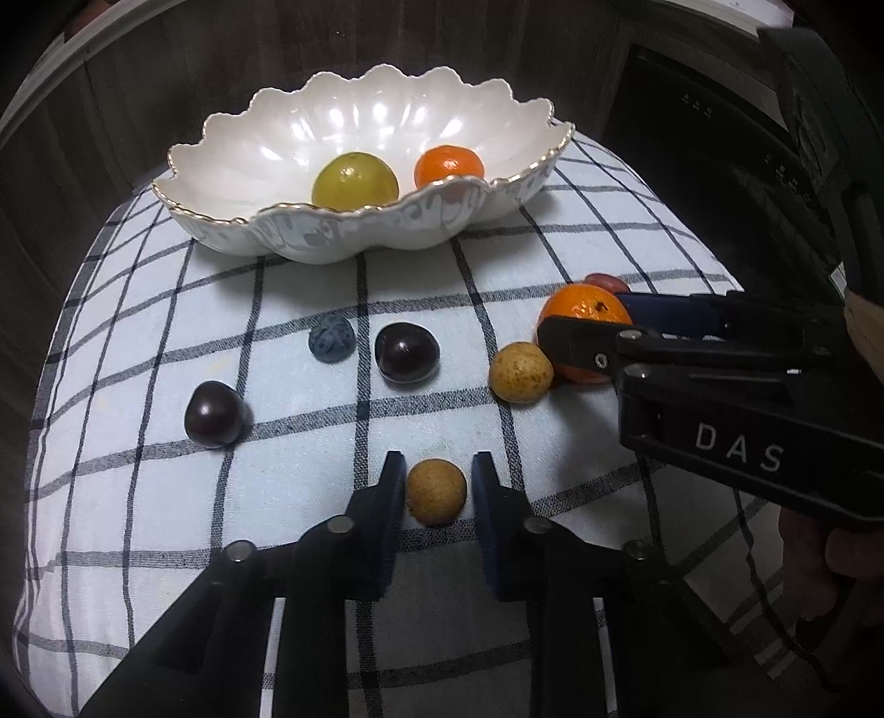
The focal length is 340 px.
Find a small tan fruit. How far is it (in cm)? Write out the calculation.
Location: (520, 375)
Edge pixels: (498, 352), (542, 396)
Size in the image = sqrt((542 - 498)**2 + (396 - 352)**2) = 62 px
Real size ~ 2.5 cm
Depth = focal length * real size / size in the image = 340 * 2.5 / 62 = 13.7 cm
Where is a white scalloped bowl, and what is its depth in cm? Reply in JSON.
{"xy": [241, 188], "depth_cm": 20.1}
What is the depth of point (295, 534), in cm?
11.2
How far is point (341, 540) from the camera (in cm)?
7.3
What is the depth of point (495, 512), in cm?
8.8
